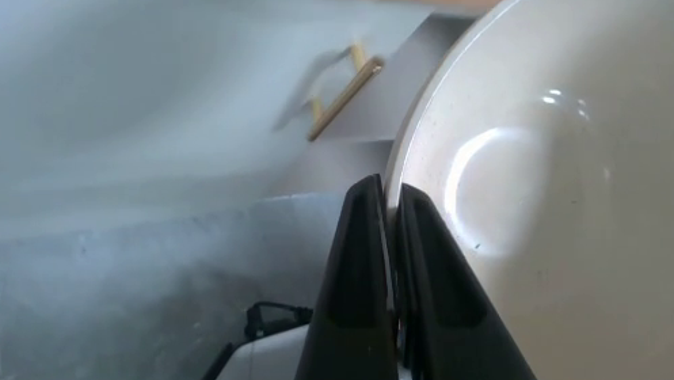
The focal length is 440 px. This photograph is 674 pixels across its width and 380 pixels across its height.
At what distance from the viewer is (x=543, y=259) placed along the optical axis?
0.559 ft

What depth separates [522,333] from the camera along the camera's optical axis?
0.533ft

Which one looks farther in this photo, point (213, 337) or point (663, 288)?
point (213, 337)

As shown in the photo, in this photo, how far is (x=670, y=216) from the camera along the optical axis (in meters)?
0.16

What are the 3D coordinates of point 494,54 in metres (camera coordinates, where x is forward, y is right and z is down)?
(0.137, 0.049, -0.042)

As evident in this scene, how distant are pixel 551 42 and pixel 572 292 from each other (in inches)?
3.73

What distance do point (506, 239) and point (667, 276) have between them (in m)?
0.06

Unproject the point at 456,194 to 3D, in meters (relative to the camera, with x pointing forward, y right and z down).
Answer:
(0.161, 0.044, 0.002)

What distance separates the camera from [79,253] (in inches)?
30.88

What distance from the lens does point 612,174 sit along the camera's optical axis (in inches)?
6.57

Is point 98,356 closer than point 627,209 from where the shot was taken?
No

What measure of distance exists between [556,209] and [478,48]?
0.257 ft

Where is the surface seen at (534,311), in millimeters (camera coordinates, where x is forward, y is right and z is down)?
(165, 77, 47)

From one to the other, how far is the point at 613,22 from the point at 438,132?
2.52 inches

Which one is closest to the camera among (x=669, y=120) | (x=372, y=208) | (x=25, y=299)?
(x=372, y=208)

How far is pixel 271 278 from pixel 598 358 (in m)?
0.81

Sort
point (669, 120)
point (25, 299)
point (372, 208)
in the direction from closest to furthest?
point (372, 208)
point (669, 120)
point (25, 299)

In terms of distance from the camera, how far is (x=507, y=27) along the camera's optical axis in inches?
5.10

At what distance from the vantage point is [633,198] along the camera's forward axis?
0.17m

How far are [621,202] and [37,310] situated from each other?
873 mm

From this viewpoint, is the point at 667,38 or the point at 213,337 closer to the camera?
the point at 667,38

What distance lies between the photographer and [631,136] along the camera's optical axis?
16.1 centimetres

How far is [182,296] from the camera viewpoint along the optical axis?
2.781ft
